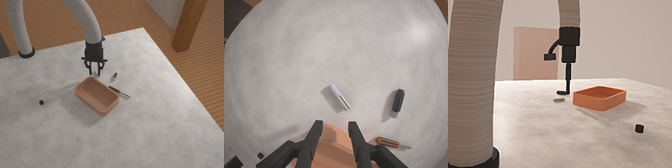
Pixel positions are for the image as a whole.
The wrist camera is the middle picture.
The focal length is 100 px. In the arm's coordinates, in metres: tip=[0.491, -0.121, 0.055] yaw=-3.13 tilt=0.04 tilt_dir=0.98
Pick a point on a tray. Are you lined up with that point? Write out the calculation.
Tray: pixel (332, 153)
Going straight down, the gripper lands at: (336, 114)
Error right in the picture ≈ -0.005 m
Error up in the picture ≈ -0.089 m
Picture right, in the arm's axes = (cos(yaw), sin(yaw)) = (cos(-3.13), sin(-3.13)) = (-1.000, -0.012)
Picture up, in the arm's axes = (-sin(yaw), cos(yaw)) = (0.012, -1.000)
Move = error right × picture right + error up × picture up = -0.005 × (-1.000, -0.012) + (-0.089) × (0.012, -1.000) = (0.004, 0.089) m
Target = tip + move = (0.491, -0.121) + (0.004, 0.089) = (0.495, -0.032) m
Distance to move = √(0.004² + 0.089²) = 0.089 m
Lined up (within 0.02 m)? 0.089 ≥ 0.02, so no
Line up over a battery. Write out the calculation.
Battery: pixel (339, 97)
Going straight down, the gripper lands at: (336, 114)
Error right in the picture ≈ 0.003 m
Error up in the picture ≈ 0.032 m
Picture right, in the arm's axes = (cos(yaw), sin(yaw)) = (cos(-3.13), sin(-3.13)) = (-1.000, -0.012)
Picture up, in the arm's axes = (-sin(yaw), cos(yaw)) = (0.012, -1.000)
Move = error right × picture right + error up × picture up = 0.003 × (-1.000, -0.012) + 0.032 × (0.012, -1.000) = (-0.003, -0.032) m
Target = tip + move = (0.491, -0.121) + (-0.003, -0.032) = (0.488, -0.153) m
Distance to move = √((-0.003)² + (-0.032)²) = 0.032 m
Lined up before moving (within 0.02 m)? 0.032 ≥ 0.02, so no
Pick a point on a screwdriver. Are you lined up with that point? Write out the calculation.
Screwdriver: pixel (390, 143)
Going straight down, the gripper lands at: (336, 114)
Error right in the picture ≈ 0.106 m
Error up in the picture ≈ -0.060 m
Picture right, in the arm's axes = (cos(yaw), sin(yaw)) = (cos(-3.13), sin(-3.13)) = (-1.000, -0.012)
Picture up, in the arm's axes = (-sin(yaw), cos(yaw)) = (0.012, -1.000)
Move = error right × picture right + error up × picture up = 0.106 × (-1.000, -0.012) + (-0.060) × (0.012, -1.000) = (-0.107, 0.059) m
Target = tip + move = (0.491, -0.121) + (-0.107, 0.059) = (0.384, -0.062) m
Distance to move = √((-0.107)² + 0.059²) = 0.122 m
Lined up (within 0.02 m)? 0.122 ≥ 0.02, so no
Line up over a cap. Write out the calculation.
Cap: pixel (260, 156)
Going straight down, the gripper lands at: (336, 114)
Error right in the picture ≈ -0.223 m
Error up in the picture ≈ -0.174 m
Picture right, in the arm's axes = (cos(yaw), sin(yaw)) = (cos(-3.13), sin(-3.13)) = (-1.000, -0.012)
Picture up, in the arm's axes = (-sin(yaw), cos(yaw)) = (0.012, -1.000)
Move = error right × picture right + error up × picture up = -0.223 × (-1.000, -0.012) + (-0.174) × (0.012, -1.000) = (0.221, 0.177) m
Target = tip + move = (0.491, -0.121) + (0.221, 0.177) = (0.712, 0.056) m
Distance to move = √(0.221² + 0.177²) = 0.283 m
Lined up before moving (within 0.02 m)? 0.283 ≥ 0.02, so no
